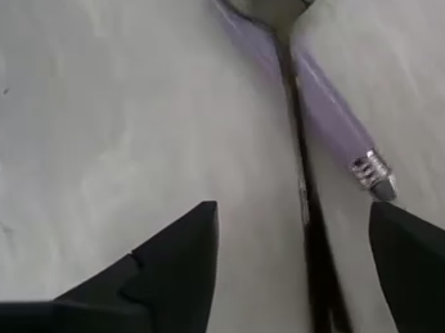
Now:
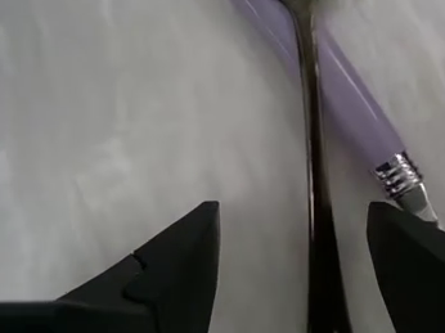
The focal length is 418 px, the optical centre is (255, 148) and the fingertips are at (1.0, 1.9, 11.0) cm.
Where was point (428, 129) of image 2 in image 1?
[401, 127]
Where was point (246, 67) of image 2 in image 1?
[234, 81]
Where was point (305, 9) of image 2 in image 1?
[283, 32]
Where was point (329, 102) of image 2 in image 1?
[309, 109]
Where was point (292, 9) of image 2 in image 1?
[272, 32]
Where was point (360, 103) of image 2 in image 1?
[334, 108]
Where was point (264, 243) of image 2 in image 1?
[261, 235]
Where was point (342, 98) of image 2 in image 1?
[319, 104]
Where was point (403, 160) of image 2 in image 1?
[373, 155]
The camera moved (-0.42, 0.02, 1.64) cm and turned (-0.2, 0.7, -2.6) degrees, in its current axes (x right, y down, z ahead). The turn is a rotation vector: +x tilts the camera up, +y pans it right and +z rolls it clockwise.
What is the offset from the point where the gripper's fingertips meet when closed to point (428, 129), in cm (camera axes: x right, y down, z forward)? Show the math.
Same point in image 1: (401, 127)
Lens distortion: small
Corrected for the turn = (401, 127) rotated by (0.2, -0.7, 2.6) degrees = (396, 132)
Disparity in x = 396 − 428 = -32 px
Pixels from centre = 396 − 255 = 141 px
Depth = (focal length × move right − pixels from centre × move ahead) ÷ disparity = (418 × (-0.42) − 141 × 1.64) ÷ (-32) = (-175.56 − 231.24) ÷ (-32) = -406.8 ÷ (-32) = 12.7 cm
Right of the camera = (x − centre x) × depth ÷ focal length = (428 − 255) × 12.7 ÷ 418 = 5.3 cm
Down from the camera = (y − centre y) × depth ÷ focal length = (129 − 148) × 12.7 ÷ 418 = -0.6 cm
Offset = (right, down, depth) − fingertips = (5.3, -0.6, 12.7) − (1.0, 1.9, 11.0) = (4.3, -2.5, 1.7) cm
Between the fingers? no
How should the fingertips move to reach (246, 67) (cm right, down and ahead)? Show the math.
Same point in image 1: (234, 81)
Lens distortion: small, but the parallax is too slight for a reliable depth
Depth by eye ≈ 12.9 cm
Right of the camera = (x − centre x) × depth ÷ focal length = (246 − 255) × 12.9 ÷ 418 = -0.3 cm
Down from the camera = (y − centre y) × depth ÷ focal length = (67 − 148) × 12.9 ÷ 418 = -2.5 cm
Offset = (right, down, depth) − fingertips = (-0.3, -2.5, 12.9) − (1.0, 1.9, 11.0) = (-1.3, -4.4, 1.9) cm
Between the fingers? no
